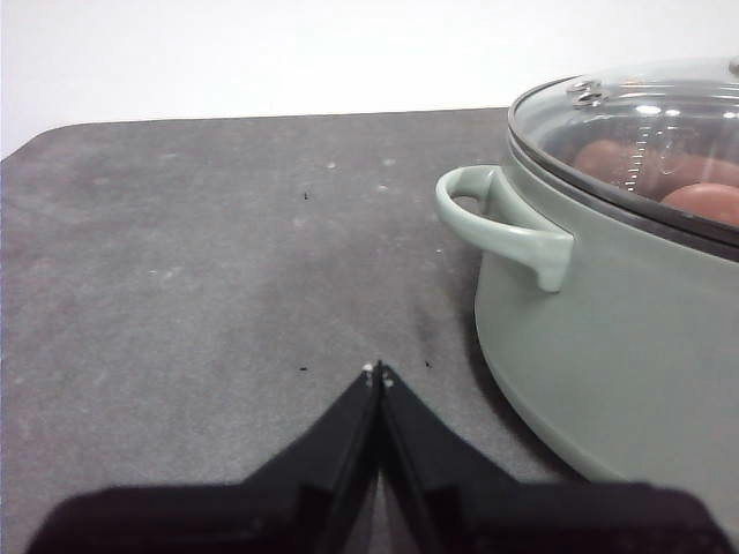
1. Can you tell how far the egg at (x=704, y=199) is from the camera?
It's 30.8 centimeters away.
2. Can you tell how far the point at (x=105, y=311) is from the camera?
It's 35.4 centimeters away.
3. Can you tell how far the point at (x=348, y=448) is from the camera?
It's 8.9 centimeters away.
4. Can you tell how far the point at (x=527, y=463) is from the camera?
It's 24.8 centimeters away.
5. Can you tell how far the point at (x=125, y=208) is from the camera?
It's 48.9 centimeters away.
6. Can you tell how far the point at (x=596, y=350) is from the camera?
It's 19.2 centimeters away.
